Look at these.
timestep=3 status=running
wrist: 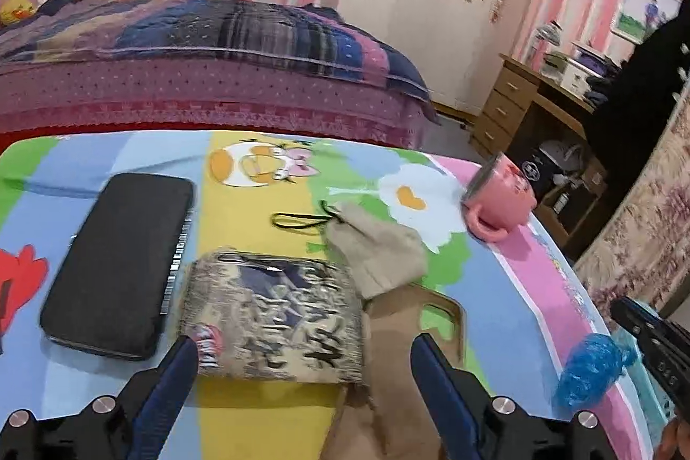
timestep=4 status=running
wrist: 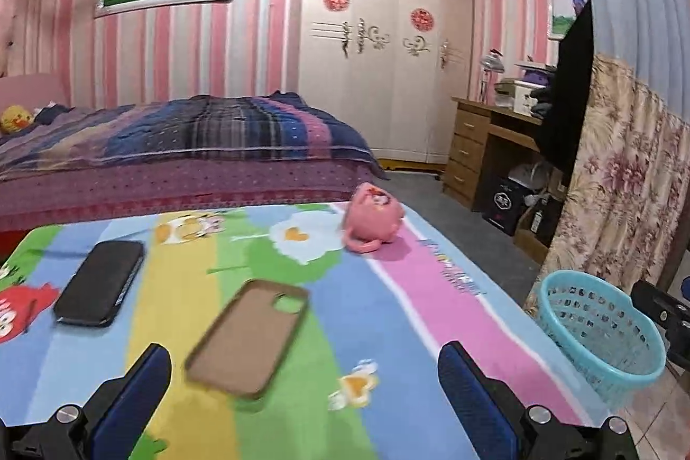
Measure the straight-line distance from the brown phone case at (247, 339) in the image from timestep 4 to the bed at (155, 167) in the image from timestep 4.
961 mm.
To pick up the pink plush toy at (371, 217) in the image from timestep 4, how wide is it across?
80 mm.
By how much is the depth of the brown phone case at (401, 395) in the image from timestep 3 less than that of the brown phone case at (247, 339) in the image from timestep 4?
114 mm.
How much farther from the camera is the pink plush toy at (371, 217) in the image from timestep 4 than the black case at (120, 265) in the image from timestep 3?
248 mm.
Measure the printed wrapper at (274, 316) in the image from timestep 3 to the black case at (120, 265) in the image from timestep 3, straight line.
103 mm.
